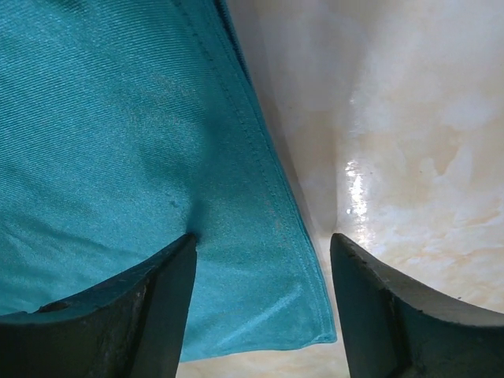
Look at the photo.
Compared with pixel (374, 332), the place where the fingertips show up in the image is higher.
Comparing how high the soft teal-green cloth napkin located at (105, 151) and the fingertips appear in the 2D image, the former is higher.
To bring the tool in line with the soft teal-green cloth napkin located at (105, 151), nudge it left.
